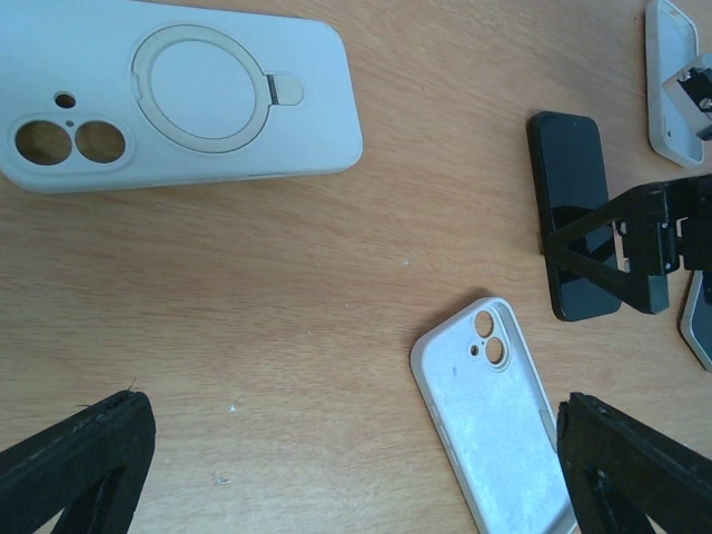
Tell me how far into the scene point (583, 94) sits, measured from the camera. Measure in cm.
34 cm
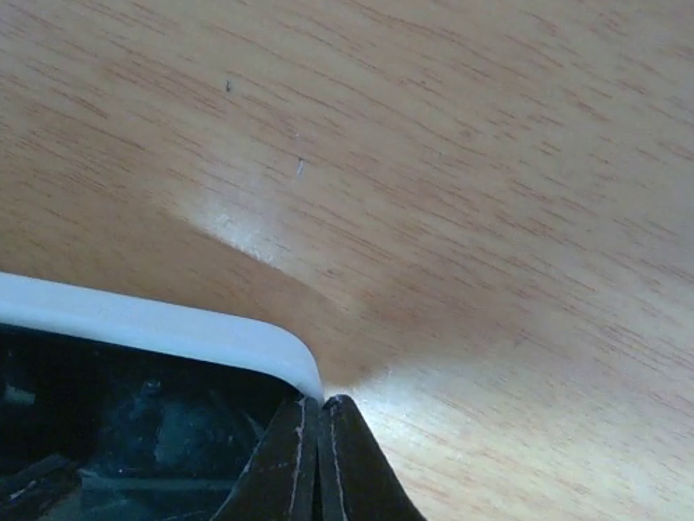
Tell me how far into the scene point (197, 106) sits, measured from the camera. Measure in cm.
8 cm
